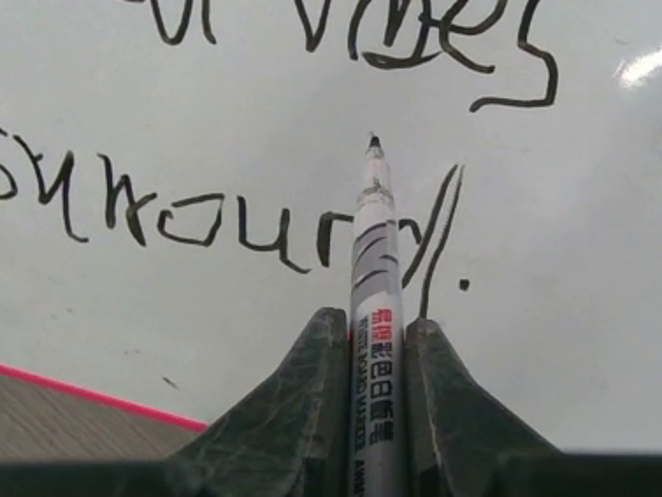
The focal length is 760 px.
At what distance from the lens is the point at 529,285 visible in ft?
0.98

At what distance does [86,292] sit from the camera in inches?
14.69

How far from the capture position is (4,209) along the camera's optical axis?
1.190 feet

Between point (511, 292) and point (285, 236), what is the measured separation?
0.10 metres

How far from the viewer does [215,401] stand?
0.38m

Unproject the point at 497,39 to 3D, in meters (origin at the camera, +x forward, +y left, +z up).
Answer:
(0.255, -0.057, 0.071)

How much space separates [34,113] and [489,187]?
19.3cm

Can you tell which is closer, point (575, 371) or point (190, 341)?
point (575, 371)

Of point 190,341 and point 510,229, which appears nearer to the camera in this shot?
point 510,229

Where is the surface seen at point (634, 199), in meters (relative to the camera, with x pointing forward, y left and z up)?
(0.267, -0.110, 0.018)

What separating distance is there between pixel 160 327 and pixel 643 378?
0.721 feet

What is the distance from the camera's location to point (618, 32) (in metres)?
0.24

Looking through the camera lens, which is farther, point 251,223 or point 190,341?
point 190,341

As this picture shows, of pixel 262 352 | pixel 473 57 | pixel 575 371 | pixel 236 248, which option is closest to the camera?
pixel 473 57

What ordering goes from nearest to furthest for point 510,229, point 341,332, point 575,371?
point 341,332 → point 510,229 → point 575,371

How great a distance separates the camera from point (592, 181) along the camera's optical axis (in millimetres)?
269

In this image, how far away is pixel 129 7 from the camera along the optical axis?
29.2 centimetres

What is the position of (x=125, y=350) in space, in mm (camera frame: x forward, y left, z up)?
(386, 100, -50)

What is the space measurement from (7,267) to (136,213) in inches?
3.36

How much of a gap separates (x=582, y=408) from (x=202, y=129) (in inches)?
7.73

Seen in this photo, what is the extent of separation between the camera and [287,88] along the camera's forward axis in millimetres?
288

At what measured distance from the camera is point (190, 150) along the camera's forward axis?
315mm

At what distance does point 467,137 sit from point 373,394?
0.575 ft
